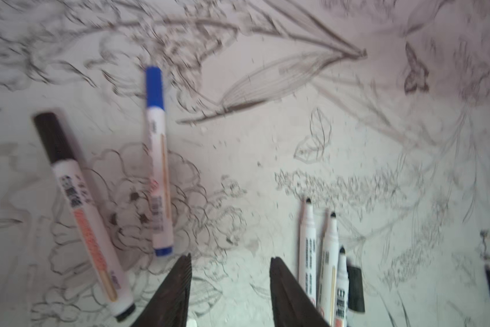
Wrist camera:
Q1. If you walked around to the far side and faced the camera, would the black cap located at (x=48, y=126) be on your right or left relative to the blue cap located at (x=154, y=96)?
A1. right

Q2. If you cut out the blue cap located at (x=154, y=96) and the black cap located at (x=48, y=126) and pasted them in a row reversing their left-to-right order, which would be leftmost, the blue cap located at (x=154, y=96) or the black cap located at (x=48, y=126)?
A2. the blue cap

